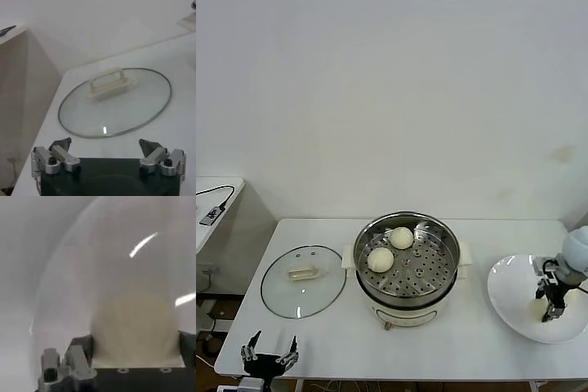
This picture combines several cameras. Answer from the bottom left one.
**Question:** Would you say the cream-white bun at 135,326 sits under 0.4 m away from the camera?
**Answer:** yes

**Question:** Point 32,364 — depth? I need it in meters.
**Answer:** 0.260 m

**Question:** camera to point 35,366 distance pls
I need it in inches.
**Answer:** 10.0 in

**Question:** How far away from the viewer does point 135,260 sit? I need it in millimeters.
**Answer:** 238 mm

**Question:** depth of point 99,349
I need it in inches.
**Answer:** 9.0 in

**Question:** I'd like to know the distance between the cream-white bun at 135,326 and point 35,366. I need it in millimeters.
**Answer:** 92 mm

